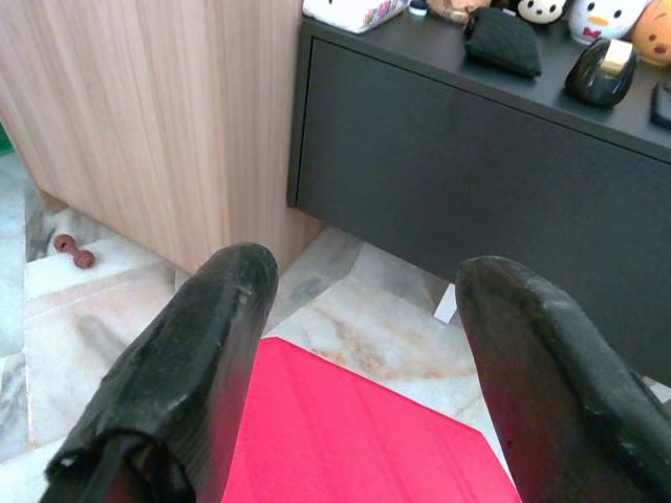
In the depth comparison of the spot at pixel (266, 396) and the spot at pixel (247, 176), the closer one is the spot at pixel (266, 396).
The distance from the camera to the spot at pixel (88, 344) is 807 millimetres.
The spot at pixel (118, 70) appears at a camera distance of 569 millimetres.
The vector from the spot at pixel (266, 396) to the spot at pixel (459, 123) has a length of 425 millimetres.
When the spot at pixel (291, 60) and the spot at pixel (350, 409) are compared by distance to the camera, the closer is the spot at pixel (350, 409).
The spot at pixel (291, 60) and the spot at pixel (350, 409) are 494 millimetres apart.
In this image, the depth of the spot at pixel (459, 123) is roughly 561 millimetres.
